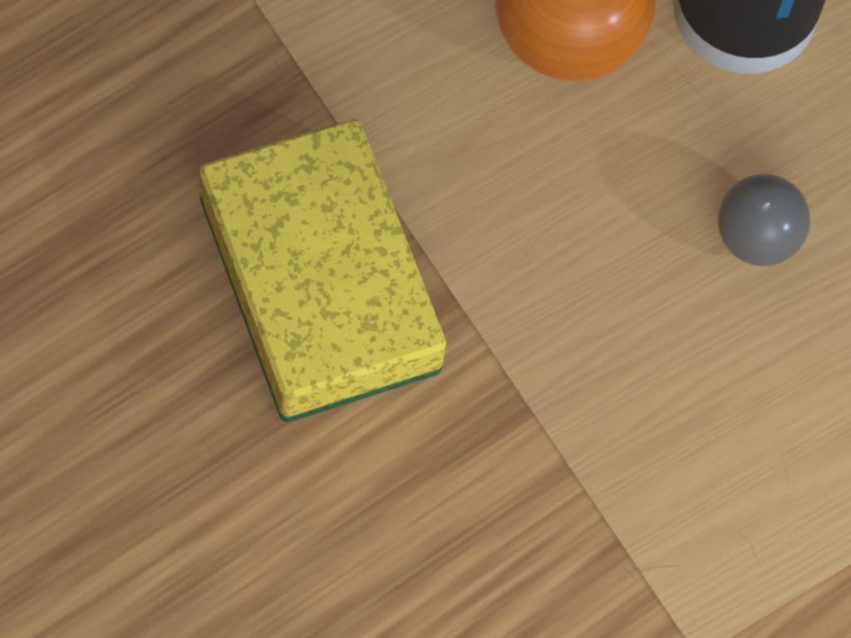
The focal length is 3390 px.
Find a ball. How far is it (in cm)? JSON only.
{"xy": [764, 220], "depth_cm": 139.5}
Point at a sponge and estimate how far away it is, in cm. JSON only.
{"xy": [321, 270], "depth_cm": 138.1}
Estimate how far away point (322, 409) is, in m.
1.388
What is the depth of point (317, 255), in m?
1.383
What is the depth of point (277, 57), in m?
1.452
